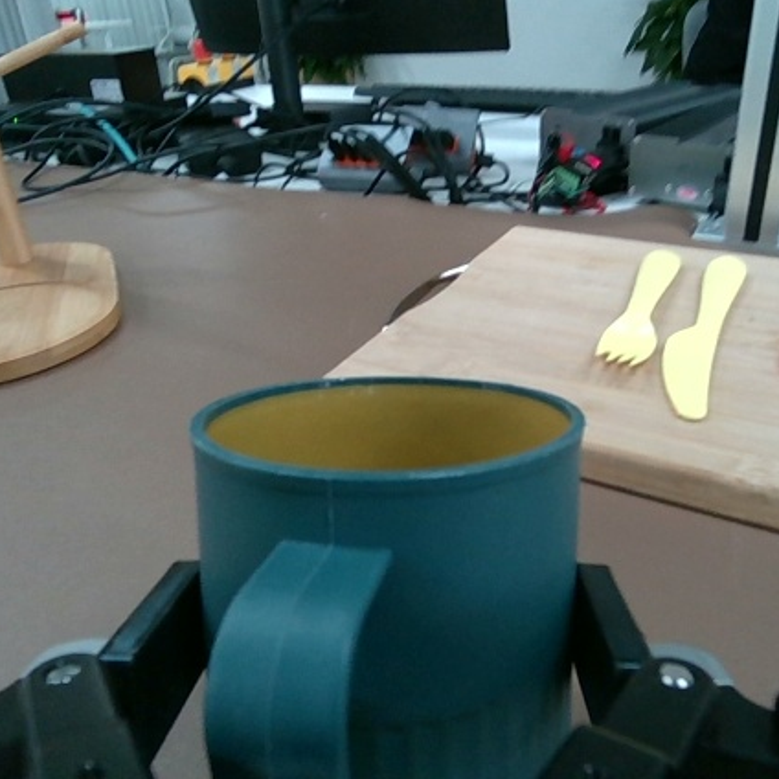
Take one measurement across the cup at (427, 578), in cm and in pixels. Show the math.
Real size ~ 6.9 cm
Edge pixels: (201, 578), (574, 578)
Apparent size = 574 - 201 = 373 px
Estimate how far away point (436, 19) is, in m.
0.81
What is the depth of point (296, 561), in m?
0.11
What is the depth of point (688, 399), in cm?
29.4
